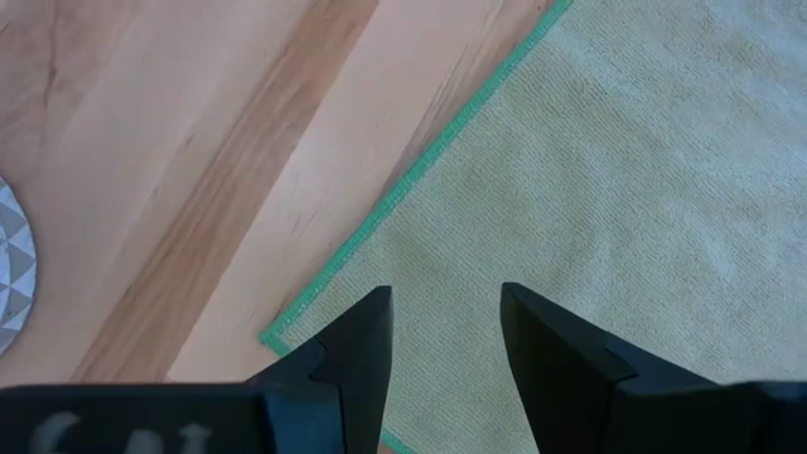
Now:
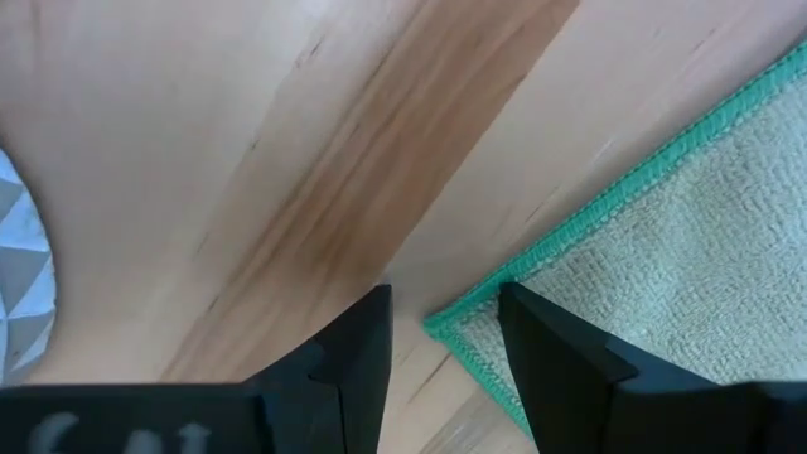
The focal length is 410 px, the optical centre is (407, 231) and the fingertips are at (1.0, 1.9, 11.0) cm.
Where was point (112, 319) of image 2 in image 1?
[65, 308]
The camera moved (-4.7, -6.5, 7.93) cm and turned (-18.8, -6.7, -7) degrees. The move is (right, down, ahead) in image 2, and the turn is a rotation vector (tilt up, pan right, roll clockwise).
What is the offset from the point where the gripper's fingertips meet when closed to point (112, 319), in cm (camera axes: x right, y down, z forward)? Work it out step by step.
In image 1: (65, 308)
Lens distortion: small
Without the rotation = (65, 308) rotated by (18.8, 6.7, 7) degrees = (139, 135)
Parallax in y = 135 - 319 = -184 px
Pixels from centre = 135 - 231 = -96 px
Depth = (focal length * move down - pixels from centre * move ahead) / parallax = (410 * (-6.5) - (-96) * 7.93) / (-184) = (-2665 - (-761.28)) / (-184) = -1903.72 / (-184) = 10.3 cm
Right of the camera = (x - centre x) * depth / focal length = (112 - 407) * 10.3 / 410 = -7.4 cm
Down from the camera = (y - centre y) * depth / focal length = (319 - 231) * 10.3 / 410 = 2.2 cm
Offset = (right, down, depth) - fingertips = (-7.4, 2.2, 10.3) - (1.0, 1.9, 11.0) = (-8.4, 0.3, -0.7) cm
Would the fingertips close on that exact spot? no
